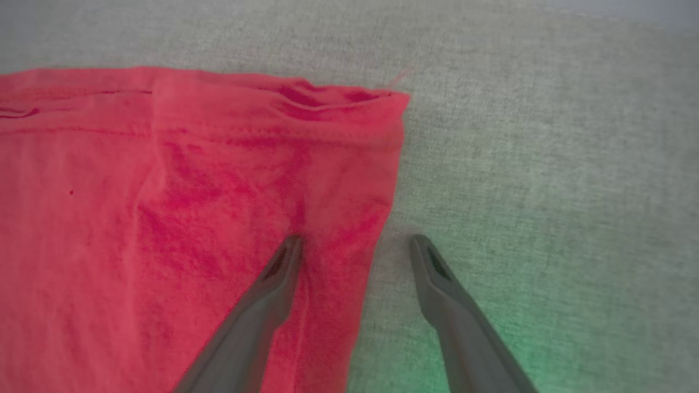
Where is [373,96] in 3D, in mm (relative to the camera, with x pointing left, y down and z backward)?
(-10, -40, -110)

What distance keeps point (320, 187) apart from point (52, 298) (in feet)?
0.442

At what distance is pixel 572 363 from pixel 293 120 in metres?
0.136

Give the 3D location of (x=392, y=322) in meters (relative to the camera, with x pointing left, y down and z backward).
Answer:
(-0.016, 0.048, -0.101)

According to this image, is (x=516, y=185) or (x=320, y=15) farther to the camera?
(x=320, y=15)

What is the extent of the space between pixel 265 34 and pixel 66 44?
124 mm

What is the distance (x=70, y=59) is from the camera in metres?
0.142

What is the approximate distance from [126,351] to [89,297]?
0.029m

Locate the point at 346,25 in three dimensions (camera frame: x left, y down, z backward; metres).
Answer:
(0.001, -0.075, -0.119)

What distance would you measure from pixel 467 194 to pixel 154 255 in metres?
0.128

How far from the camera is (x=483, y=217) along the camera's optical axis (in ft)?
0.333

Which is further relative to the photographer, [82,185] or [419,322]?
[82,185]

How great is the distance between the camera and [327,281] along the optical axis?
103mm

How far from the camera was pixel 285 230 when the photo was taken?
0.357 feet

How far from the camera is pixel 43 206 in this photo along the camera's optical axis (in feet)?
0.409

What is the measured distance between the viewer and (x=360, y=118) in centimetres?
10.6

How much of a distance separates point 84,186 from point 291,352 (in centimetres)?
11.8

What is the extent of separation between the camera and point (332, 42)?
11.9 cm

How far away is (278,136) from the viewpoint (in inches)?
4.26

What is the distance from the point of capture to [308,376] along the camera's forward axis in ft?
0.329
